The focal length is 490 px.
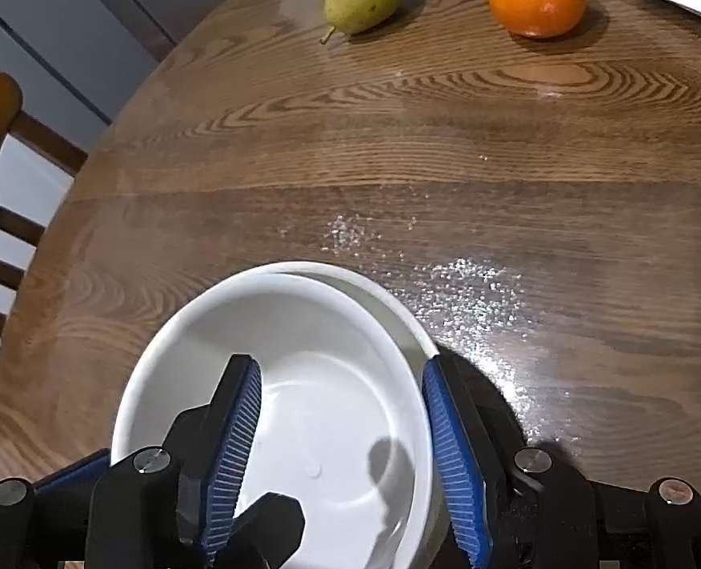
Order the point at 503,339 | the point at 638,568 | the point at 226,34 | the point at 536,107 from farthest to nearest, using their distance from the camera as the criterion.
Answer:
the point at 226,34
the point at 536,107
the point at 503,339
the point at 638,568

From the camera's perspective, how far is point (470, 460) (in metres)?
0.083

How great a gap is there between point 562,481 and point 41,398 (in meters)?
0.370

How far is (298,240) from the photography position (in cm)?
26.6

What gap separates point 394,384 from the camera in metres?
0.149

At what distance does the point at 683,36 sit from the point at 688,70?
0.029m

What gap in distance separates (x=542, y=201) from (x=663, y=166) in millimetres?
62

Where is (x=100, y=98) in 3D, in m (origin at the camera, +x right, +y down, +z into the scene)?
(-0.724, -0.525, 1.218)

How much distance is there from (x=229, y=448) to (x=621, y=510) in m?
0.073

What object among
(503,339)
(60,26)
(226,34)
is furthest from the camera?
(60,26)

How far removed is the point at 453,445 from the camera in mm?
91

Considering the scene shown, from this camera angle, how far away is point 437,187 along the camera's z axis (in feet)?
0.789

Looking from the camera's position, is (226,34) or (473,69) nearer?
(473,69)

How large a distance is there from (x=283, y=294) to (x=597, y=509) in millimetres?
107

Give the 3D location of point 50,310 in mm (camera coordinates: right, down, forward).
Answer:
(-253, 27, 361)

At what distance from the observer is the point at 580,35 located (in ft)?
0.781

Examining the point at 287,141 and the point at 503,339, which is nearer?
the point at 503,339

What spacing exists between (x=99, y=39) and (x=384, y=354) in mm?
1212

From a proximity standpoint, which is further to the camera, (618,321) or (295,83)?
(295,83)

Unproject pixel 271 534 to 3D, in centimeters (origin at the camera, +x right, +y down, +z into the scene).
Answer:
(-1.8, 6.0, 10.7)

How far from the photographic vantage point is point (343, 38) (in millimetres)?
334

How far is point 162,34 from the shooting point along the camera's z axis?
1.023m

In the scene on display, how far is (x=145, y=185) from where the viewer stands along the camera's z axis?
1.204ft
